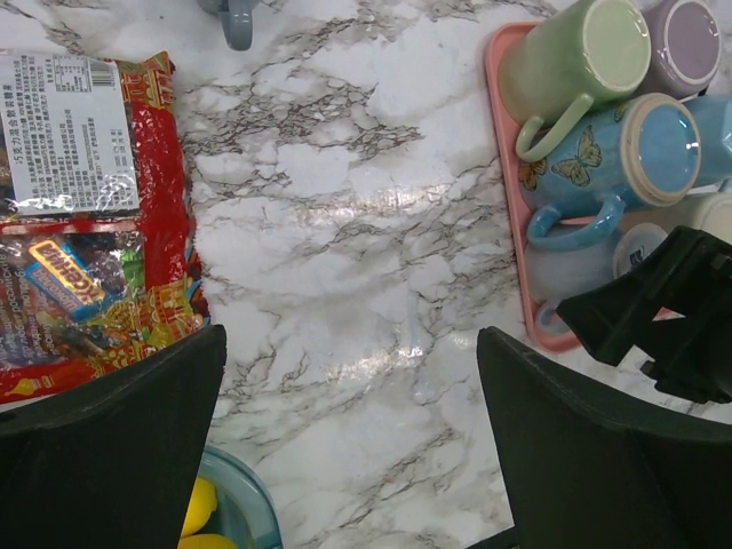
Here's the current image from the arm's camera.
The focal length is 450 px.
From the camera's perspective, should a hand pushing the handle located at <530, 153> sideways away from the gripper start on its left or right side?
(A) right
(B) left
B
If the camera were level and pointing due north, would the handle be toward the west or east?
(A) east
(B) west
A
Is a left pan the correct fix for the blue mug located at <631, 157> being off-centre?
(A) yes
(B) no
B
